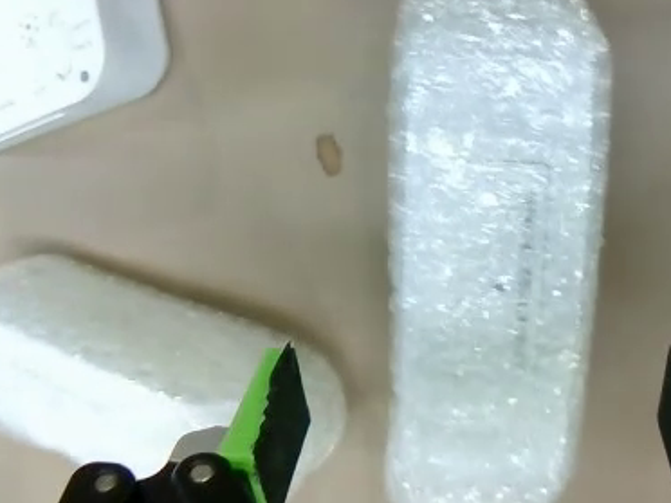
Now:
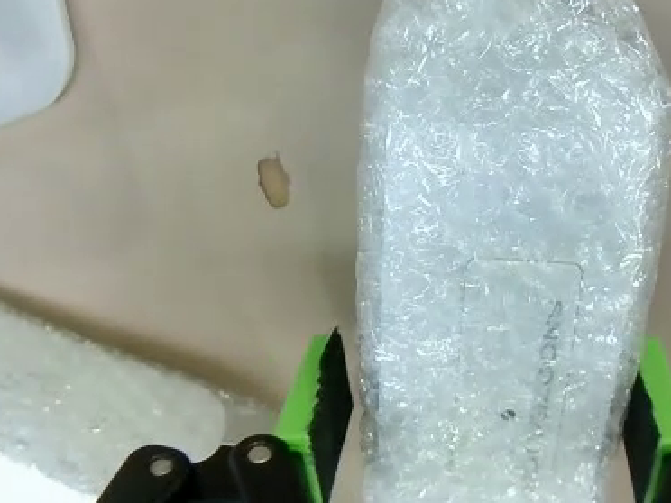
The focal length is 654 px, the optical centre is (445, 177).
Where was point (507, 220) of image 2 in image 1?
[493, 130]
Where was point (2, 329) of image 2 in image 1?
[90, 282]
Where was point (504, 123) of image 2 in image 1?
[487, 59]
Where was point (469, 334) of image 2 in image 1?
[468, 221]
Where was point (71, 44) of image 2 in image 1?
[166, 46]
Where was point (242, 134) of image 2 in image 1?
[304, 117]
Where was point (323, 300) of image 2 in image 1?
[366, 254]
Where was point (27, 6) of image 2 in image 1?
[134, 12]
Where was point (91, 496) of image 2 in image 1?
[162, 395]
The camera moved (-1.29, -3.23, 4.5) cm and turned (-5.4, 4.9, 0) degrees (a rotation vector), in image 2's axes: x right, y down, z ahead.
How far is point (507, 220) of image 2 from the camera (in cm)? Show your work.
In image 1: (493, 130)
Lens distortion: small
With the camera's turn undone = (493, 130) rotated by (5.4, -4.9, 0) degrees = (437, 68)
Parallax in y = 68 - 220 = -152 px
Pixels from centre = 68 - 177 = -109 px
Depth = (focal length * move down - pixels from centre * move ahead) / parallax = (654 * (-3.23) - (-109) * 4.5) / (-152) = (-2112.42 - (-490.5)) / (-152) = -1621.92 / (-152) = 10.7 cm
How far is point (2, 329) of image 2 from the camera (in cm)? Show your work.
In image 1: (90, 282)
Lens distortion: too large to triangulate
Estimated depth: about 19.2 cm
